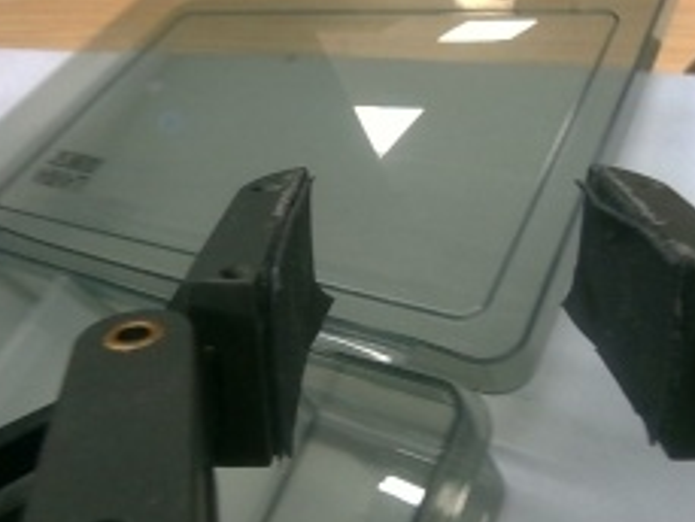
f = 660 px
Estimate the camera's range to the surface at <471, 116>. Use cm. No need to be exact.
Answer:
19 cm or so.
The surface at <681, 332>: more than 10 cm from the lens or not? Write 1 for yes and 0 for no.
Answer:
0
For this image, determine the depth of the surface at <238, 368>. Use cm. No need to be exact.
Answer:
Close to 8 cm.
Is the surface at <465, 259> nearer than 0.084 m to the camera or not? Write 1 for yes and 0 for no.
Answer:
0
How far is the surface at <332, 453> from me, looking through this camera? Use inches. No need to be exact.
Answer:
It's 6 in away.
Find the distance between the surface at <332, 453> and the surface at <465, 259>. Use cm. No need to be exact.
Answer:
I'd say 6 cm.
